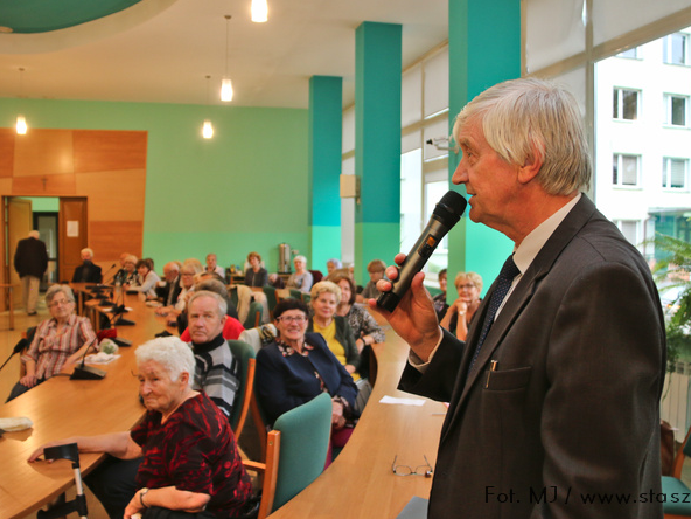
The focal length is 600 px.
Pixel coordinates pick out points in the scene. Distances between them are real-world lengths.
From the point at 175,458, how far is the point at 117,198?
1212 cm

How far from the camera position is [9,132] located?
12.9m

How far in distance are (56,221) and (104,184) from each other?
377 cm

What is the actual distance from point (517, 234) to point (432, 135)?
8360 millimetres

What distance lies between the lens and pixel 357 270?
28.1 feet

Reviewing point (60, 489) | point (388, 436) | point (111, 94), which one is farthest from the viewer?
point (111, 94)

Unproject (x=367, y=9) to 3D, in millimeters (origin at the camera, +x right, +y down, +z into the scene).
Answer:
(270, -3112, 7503)

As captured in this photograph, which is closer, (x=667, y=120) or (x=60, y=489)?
(x=60, y=489)

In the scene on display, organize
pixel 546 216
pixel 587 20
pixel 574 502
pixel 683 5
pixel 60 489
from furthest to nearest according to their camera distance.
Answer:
pixel 587 20 > pixel 683 5 > pixel 60 489 > pixel 546 216 > pixel 574 502

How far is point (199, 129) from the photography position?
13606 mm

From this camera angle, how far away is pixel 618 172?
5.25 metres

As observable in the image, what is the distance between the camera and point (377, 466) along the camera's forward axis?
2259 millimetres

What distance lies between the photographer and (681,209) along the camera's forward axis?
463 cm

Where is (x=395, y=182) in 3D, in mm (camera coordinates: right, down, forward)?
(688, -1059, 8313)

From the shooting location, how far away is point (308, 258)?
1282 centimetres

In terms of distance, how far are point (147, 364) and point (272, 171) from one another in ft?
38.7

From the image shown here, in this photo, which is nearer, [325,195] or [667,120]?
[667,120]

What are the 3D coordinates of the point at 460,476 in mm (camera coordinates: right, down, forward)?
(187, 352, 973)

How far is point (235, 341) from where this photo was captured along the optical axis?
3676 millimetres

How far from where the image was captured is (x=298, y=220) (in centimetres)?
1421

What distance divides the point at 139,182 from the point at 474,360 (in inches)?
528

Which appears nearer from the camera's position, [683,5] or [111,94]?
[683,5]

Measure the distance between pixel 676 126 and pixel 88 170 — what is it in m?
11.9
